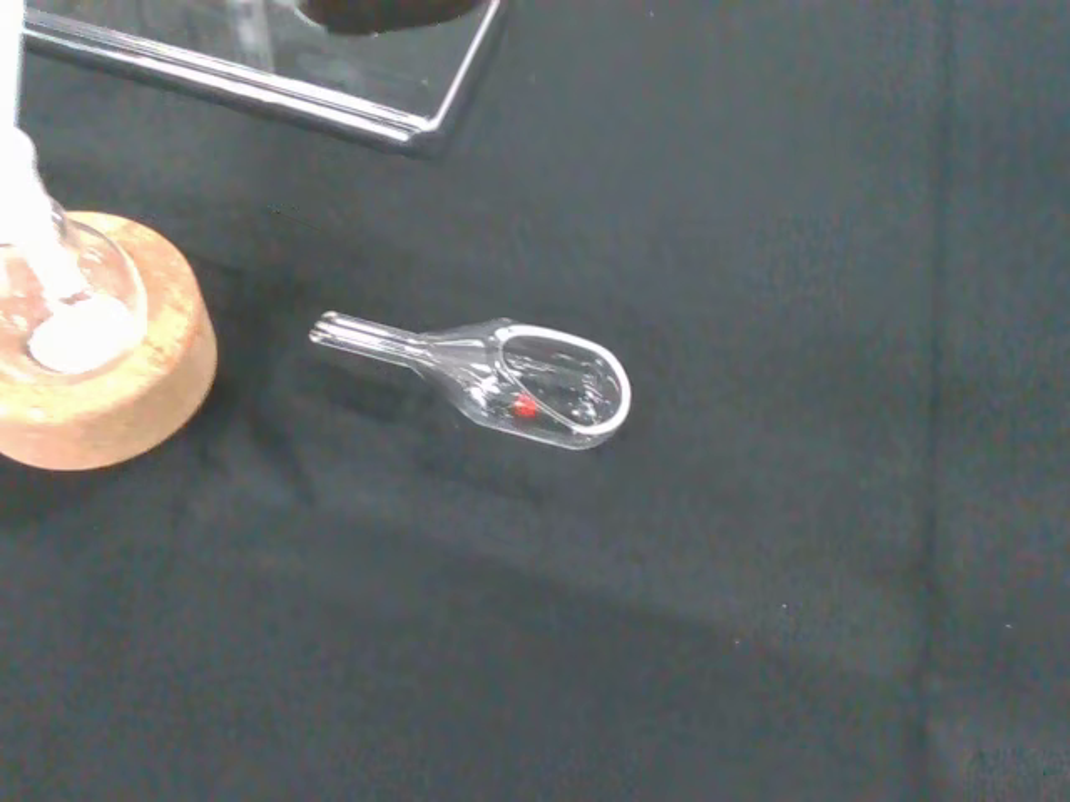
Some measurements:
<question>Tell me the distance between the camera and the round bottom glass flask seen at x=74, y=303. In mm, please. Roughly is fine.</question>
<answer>302</answer>
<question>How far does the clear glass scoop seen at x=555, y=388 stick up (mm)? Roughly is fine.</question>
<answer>29</answer>
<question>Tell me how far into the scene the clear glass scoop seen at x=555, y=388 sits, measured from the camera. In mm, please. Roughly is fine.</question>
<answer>331</answer>
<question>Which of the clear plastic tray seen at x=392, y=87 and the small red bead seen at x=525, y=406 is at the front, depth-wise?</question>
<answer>small red bead</answer>
